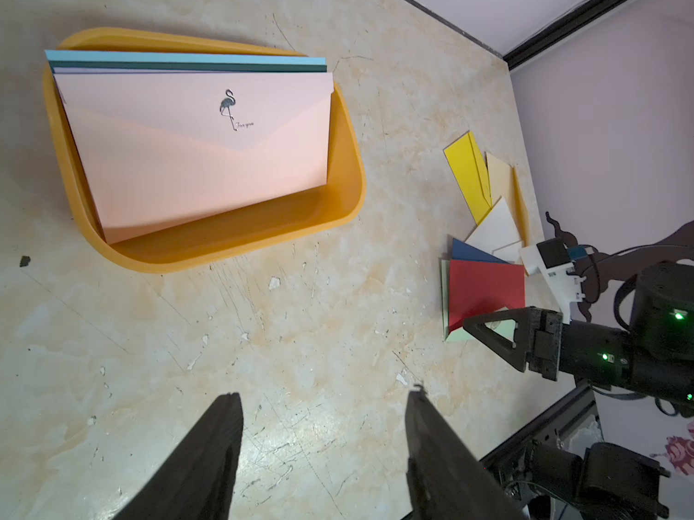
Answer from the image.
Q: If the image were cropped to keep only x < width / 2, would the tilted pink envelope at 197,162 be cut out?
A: no
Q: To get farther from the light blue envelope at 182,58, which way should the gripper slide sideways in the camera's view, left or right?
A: right
